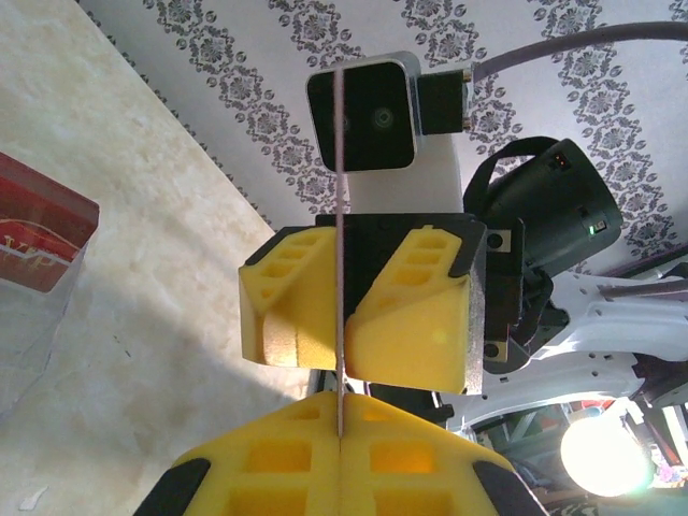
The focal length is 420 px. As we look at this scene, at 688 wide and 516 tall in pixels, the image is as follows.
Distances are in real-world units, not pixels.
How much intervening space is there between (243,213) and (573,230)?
443 millimetres

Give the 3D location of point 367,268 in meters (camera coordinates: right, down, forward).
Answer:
(0.013, 0.003, 0.183)

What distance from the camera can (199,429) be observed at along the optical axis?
35.3 centimetres

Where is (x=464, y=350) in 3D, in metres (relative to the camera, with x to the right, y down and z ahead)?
(0.035, 0.024, 0.115)

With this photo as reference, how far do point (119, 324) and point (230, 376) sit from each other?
0.121 meters

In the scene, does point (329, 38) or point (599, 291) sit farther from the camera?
point (329, 38)

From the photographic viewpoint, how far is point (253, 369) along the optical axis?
0.447m

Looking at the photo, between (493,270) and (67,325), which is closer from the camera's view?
(493,270)

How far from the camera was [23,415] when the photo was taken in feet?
0.823

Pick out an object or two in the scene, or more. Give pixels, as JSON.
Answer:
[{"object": "card", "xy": [339, 214]}]

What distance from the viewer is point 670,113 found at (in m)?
0.572

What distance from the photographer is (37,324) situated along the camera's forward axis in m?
0.282

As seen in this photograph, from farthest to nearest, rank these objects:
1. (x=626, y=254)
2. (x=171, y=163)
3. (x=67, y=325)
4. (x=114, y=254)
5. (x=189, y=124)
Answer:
1. (x=626, y=254)
2. (x=189, y=124)
3. (x=171, y=163)
4. (x=114, y=254)
5. (x=67, y=325)

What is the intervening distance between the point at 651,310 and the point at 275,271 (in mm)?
335

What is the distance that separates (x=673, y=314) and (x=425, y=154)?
298 mm

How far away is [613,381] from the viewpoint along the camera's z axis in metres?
0.399

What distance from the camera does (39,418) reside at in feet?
0.844

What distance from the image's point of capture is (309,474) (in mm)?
61
